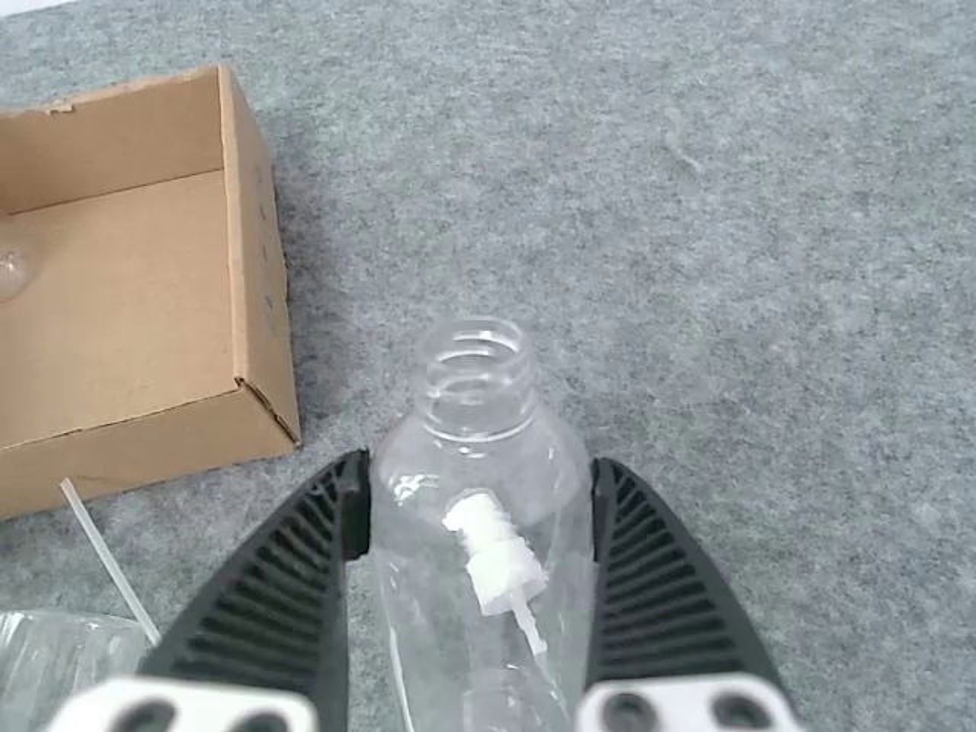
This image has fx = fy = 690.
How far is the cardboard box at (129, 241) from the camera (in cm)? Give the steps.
Physical size ≈ 17.2 cm
Edge pixels: (116, 86), (150, 482)
Size in the image = √((150 - 116)² + (482 - 86)²) = 397 px
Distance = focal length · physical size / size in the image = 690 · 17.2 / 397 = 29.9 cm
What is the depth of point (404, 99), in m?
0.393
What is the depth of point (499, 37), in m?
0.422
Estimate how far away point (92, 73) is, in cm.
41.4
